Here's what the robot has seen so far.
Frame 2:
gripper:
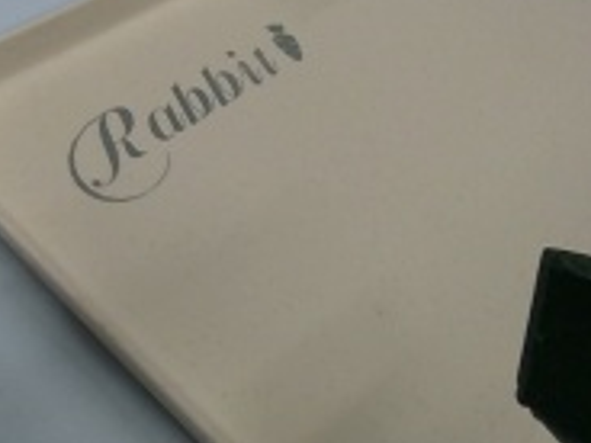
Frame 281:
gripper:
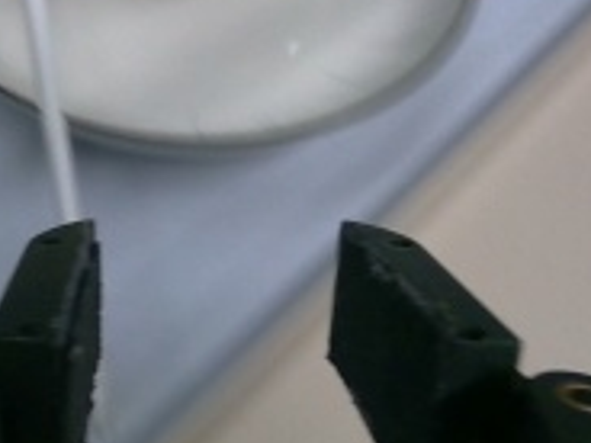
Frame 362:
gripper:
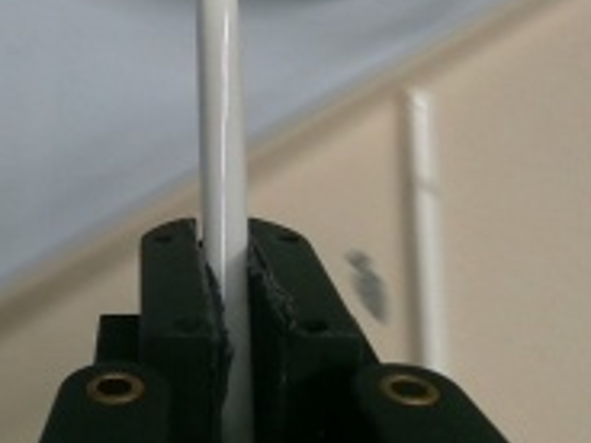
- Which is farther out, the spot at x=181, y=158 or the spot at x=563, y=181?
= spot at x=563, y=181
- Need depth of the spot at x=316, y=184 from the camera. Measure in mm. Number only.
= 210
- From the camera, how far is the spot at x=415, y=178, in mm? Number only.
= 222
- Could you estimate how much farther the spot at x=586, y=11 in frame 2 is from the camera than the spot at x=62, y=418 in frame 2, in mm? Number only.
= 154
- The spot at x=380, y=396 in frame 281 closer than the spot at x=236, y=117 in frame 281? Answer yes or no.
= Yes
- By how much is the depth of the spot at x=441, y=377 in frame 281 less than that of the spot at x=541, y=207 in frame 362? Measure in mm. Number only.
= 152
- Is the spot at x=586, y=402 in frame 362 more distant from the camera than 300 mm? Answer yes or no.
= No
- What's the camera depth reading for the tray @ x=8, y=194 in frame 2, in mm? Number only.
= 182
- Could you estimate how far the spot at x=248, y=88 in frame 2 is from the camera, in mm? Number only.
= 232
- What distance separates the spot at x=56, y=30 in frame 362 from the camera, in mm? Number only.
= 212
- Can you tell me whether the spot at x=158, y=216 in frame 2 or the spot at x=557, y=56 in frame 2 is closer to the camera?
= spot at x=158, y=216 in frame 2
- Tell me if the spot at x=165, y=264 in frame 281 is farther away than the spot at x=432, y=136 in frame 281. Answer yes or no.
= No
